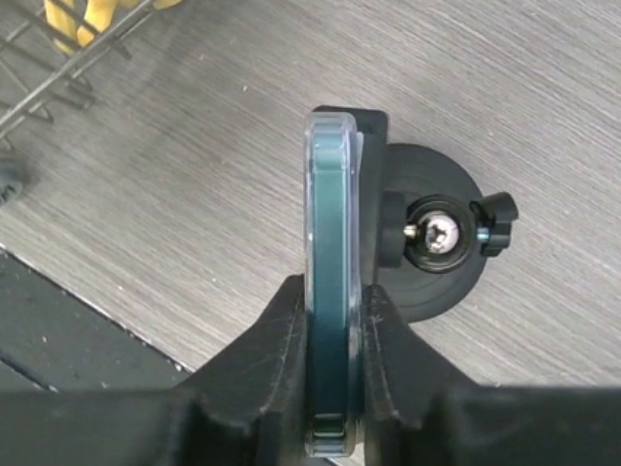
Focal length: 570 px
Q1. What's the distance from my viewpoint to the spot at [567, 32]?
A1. 35.4 cm

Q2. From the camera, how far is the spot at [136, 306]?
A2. 37.6 cm

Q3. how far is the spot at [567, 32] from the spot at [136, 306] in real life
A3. 32.9 cm

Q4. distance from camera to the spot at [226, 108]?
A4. 37.0 cm

